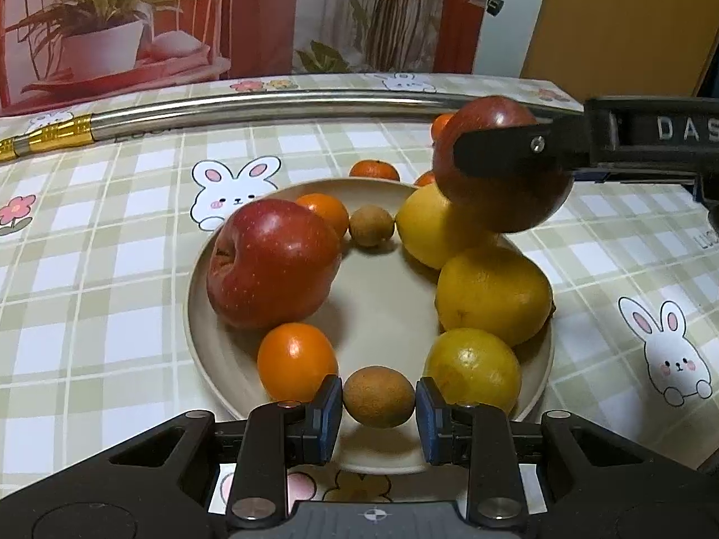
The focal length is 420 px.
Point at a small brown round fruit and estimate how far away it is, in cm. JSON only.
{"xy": [379, 396], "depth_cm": 13.2}
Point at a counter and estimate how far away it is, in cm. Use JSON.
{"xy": [78, 267], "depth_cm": 20.7}
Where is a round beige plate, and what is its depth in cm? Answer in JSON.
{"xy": [201, 323], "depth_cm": 17.8}
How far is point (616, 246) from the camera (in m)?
0.290
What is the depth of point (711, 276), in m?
0.290
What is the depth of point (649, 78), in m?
0.487
